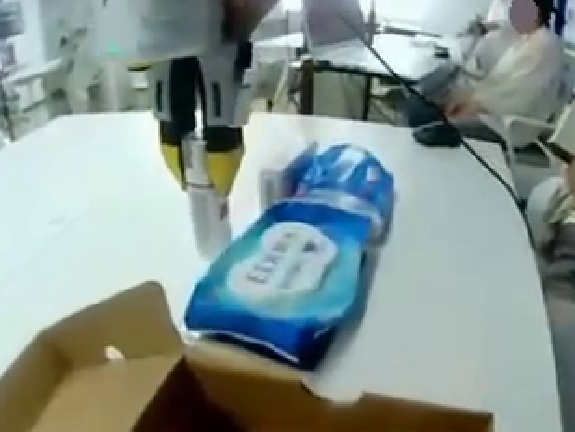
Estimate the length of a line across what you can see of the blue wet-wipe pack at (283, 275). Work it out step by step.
True size: about 12.3 cm
Endpoints: (222, 255), (360, 300)
Size in pixels = sqrt((360 - 222)^2 + (300 - 255)^2) = 145 px
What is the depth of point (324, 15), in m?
0.779
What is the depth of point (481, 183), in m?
0.542
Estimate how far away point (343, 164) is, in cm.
43.2
